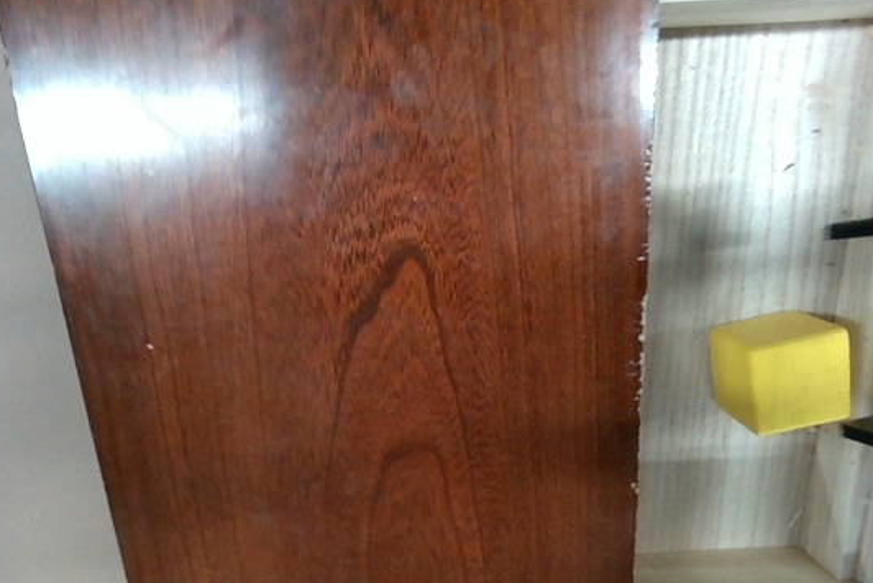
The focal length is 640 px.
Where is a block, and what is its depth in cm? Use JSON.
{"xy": [781, 363], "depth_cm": 31.4}
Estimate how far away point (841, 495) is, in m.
0.358
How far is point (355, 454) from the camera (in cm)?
29.7
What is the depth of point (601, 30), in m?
0.237
